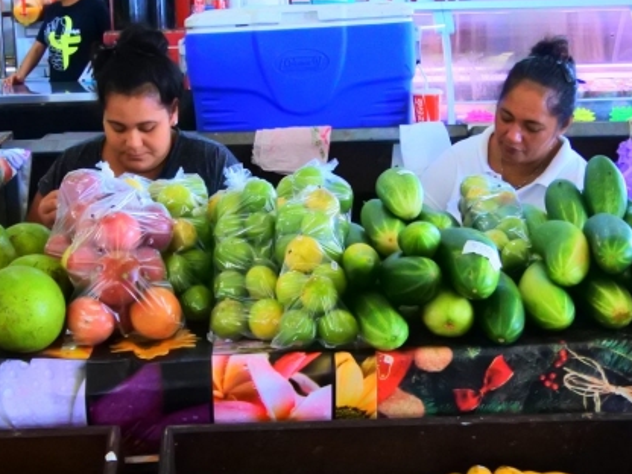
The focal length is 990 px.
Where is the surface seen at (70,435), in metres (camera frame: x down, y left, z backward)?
(0.33, 0.40, -1.60)

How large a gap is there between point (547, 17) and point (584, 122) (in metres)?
1.02

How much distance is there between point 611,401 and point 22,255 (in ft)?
3.69

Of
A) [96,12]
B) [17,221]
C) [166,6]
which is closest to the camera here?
[17,221]

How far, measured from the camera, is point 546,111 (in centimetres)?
306

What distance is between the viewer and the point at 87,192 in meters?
1.91

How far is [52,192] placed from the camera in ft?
9.36

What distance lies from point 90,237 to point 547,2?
383 centimetres

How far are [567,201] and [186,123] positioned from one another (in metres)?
2.94

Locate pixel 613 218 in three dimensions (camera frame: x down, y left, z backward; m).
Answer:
(-0.03, -0.52, -1.77)

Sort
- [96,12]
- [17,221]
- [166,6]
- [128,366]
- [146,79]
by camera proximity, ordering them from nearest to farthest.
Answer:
[128,366]
[146,79]
[17,221]
[166,6]
[96,12]

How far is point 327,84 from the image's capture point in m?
4.24

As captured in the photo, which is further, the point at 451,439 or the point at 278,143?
the point at 278,143

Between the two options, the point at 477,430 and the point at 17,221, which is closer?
the point at 477,430

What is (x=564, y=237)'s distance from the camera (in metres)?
1.73

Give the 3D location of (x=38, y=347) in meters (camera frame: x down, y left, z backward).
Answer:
(0.19, 0.47, -1.64)

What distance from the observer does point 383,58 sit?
4210 millimetres

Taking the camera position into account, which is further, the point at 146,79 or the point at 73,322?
the point at 146,79

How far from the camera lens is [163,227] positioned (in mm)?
1830

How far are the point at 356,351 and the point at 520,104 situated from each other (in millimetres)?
1605

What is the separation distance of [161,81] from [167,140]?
19 centimetres

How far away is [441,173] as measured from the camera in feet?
11.1

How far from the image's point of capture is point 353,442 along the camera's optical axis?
167 centimetres
